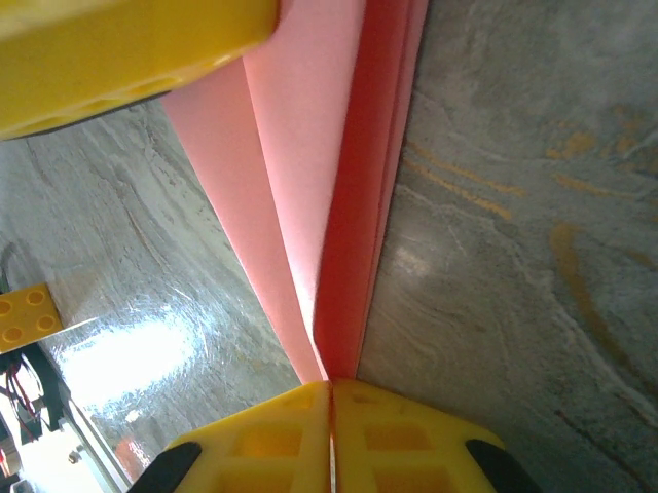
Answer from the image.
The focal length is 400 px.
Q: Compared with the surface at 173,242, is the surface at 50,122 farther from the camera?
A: No.
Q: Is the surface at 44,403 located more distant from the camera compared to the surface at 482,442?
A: Yes.
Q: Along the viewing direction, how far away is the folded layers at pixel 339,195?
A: Around 0.074 m.
